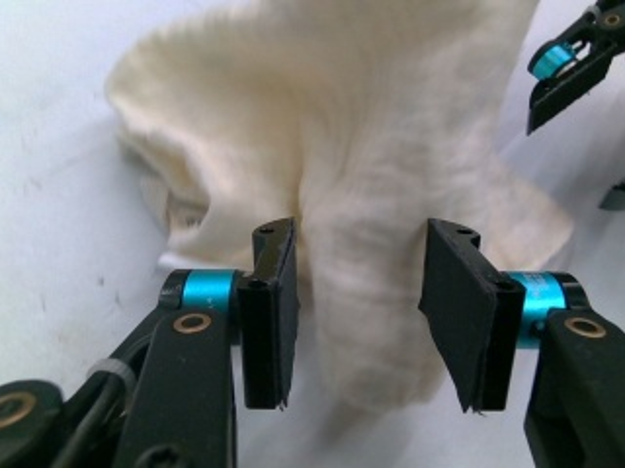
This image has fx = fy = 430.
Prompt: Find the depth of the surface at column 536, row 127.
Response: 18.0 centimetres

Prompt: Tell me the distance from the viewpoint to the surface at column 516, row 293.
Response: 7.1 centimetres

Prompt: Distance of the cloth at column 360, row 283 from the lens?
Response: 11.3 centimetres

